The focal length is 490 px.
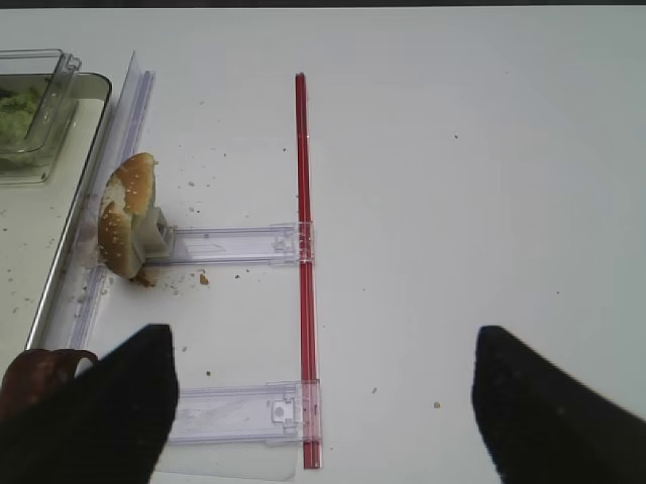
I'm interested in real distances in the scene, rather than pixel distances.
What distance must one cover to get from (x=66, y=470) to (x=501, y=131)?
49.4cm

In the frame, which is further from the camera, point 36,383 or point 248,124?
point 248,124

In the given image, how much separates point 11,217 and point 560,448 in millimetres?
454

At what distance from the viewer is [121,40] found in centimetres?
57.1

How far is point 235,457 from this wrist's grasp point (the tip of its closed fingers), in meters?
0.23

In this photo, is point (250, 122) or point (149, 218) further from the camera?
point (250, 122)

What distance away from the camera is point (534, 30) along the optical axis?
60.7 cm

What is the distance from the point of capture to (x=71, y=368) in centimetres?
28.1

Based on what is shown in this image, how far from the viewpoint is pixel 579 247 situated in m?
0.41

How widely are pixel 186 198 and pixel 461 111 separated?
292 millimetres

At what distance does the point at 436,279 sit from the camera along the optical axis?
15.43 inches

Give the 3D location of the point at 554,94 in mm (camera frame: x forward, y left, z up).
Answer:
(535, -246, 143)

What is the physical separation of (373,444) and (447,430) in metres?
0.05

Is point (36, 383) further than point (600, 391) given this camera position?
No

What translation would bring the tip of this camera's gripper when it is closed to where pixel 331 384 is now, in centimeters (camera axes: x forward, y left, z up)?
(22.1, -0.4, -7.6)

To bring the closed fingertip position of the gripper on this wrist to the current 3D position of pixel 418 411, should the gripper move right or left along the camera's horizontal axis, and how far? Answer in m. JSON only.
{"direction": "right", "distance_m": 0.062}

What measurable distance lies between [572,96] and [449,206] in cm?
22.0

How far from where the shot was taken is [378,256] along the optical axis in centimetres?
40.4

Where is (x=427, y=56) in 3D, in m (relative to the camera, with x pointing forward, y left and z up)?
(0.569, -0.117, 0.196)

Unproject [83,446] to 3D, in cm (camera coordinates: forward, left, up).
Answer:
(7.8, 3.8, -3.4)

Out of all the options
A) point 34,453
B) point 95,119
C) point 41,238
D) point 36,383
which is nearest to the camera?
point 34,453

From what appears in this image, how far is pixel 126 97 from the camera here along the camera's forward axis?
51.2 centimetres

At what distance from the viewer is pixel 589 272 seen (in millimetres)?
400

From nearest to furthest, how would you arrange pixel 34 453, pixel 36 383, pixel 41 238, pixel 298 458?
pixel 34 453 → pixel 36 383 → pixel 298 458 → pixel 41 238

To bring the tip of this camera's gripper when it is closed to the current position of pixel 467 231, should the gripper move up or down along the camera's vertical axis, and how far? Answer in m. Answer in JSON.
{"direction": "up", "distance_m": 0.029}

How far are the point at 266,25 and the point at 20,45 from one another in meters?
0.28

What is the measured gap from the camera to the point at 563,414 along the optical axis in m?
0.08
